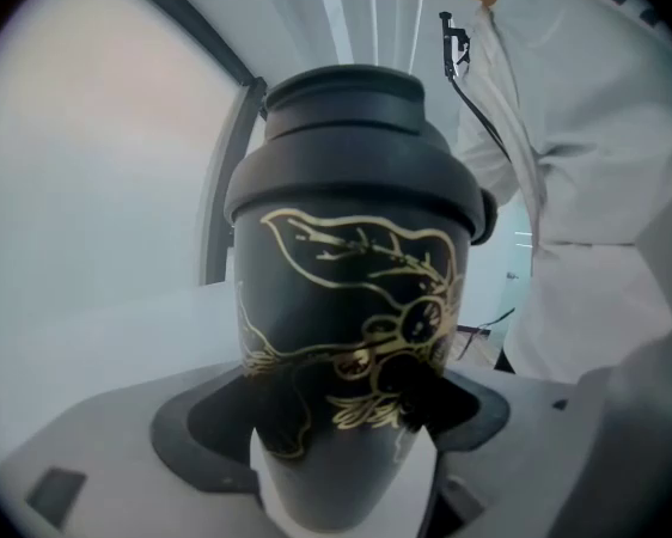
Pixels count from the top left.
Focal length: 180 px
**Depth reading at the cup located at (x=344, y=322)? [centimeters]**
6.6 centimetres

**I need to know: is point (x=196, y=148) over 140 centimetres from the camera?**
nope

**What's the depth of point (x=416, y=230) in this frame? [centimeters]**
6.2 centimetres

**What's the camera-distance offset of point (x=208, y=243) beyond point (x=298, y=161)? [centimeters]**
72.6 centimetres

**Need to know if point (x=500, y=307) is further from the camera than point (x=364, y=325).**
yep

